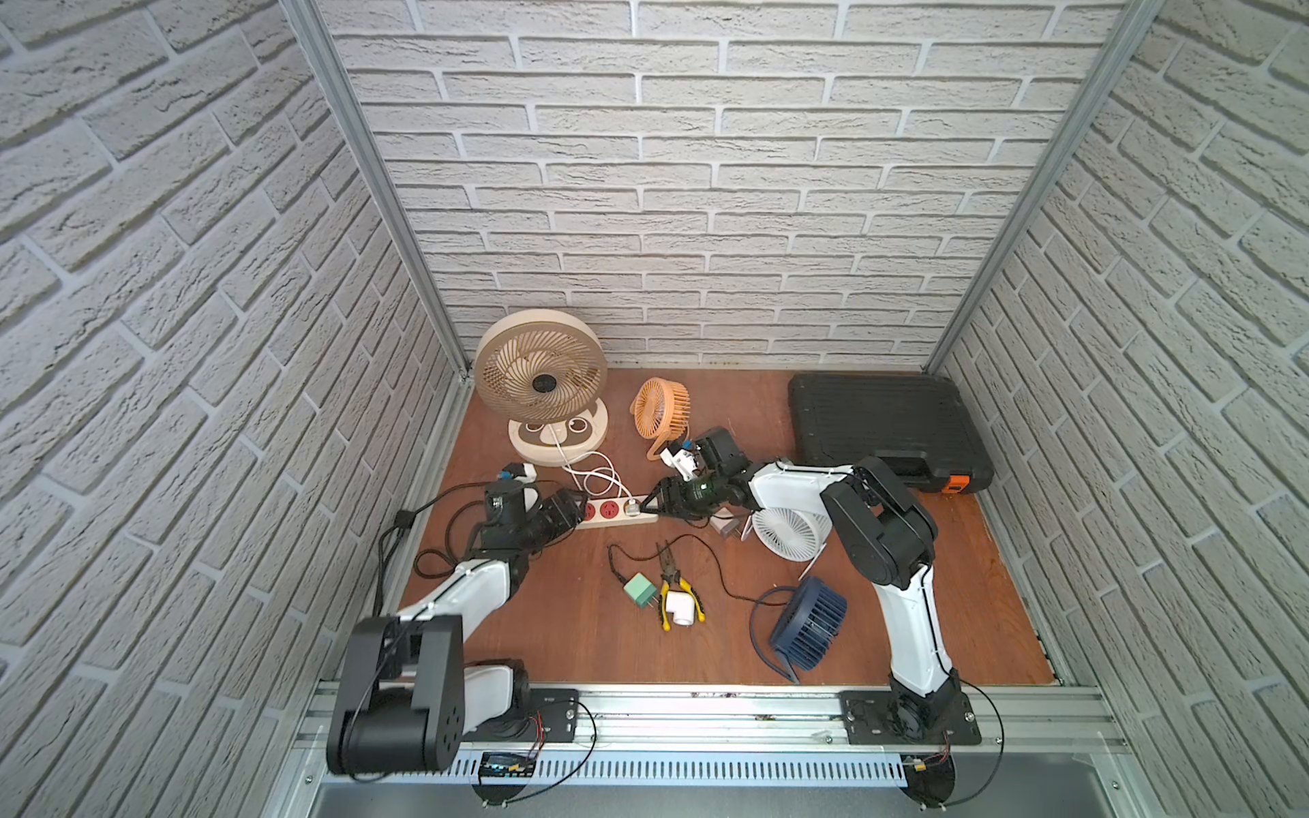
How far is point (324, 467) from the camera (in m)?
0.78
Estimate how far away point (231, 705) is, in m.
0.62
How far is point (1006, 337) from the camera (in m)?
1.00
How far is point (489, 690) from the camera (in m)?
0.60
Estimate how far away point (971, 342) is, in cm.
111.8
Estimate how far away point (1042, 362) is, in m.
0.90
